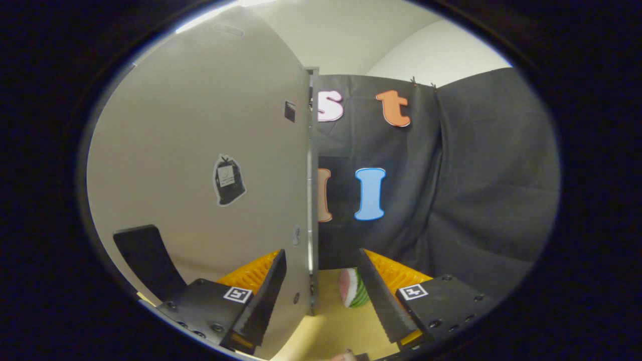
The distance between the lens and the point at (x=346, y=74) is eighty centimetres.
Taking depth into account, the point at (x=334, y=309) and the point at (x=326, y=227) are fifty-one centimetres apart.
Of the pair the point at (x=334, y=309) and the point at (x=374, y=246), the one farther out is the point at (x=374, y=246).
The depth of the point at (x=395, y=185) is eighty-four centimetres.
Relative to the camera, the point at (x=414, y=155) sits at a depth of eighty-one centimetres.
